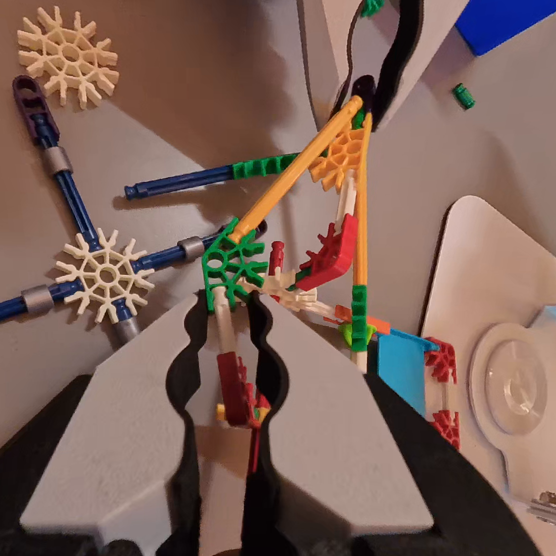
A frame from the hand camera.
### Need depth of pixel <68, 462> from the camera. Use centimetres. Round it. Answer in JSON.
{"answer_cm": 6}

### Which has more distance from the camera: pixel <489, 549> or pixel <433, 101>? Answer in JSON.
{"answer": "pixel <433, 101>"}

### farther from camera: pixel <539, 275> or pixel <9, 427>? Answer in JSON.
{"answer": "pixel <539, 275>"}

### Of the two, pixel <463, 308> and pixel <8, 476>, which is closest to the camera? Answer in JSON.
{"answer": "pixel <8, 476>"}

